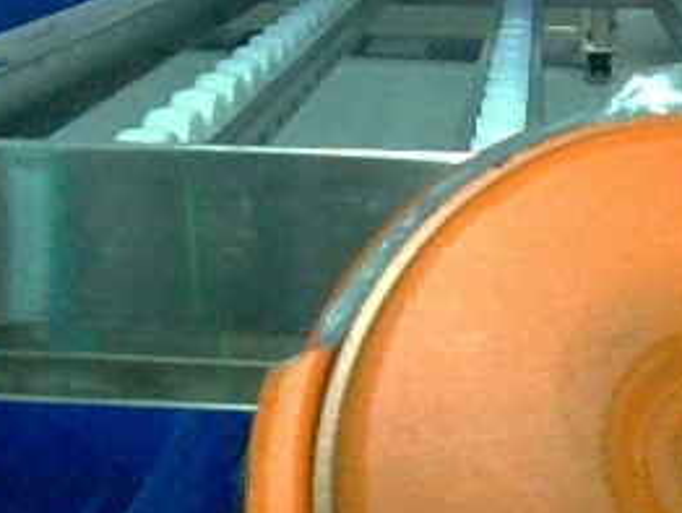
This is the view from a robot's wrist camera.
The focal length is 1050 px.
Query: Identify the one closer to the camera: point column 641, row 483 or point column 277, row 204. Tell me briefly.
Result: Point column 641, row 483, I think.
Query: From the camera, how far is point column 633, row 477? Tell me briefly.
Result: 0.071 metres, roughly.
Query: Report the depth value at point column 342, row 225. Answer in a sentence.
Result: Point column 342, row 225 sits about 0.353 metres away.
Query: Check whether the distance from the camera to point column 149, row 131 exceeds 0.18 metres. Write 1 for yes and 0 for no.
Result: 1
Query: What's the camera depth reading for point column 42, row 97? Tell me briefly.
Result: Maybe 0.519 metres.
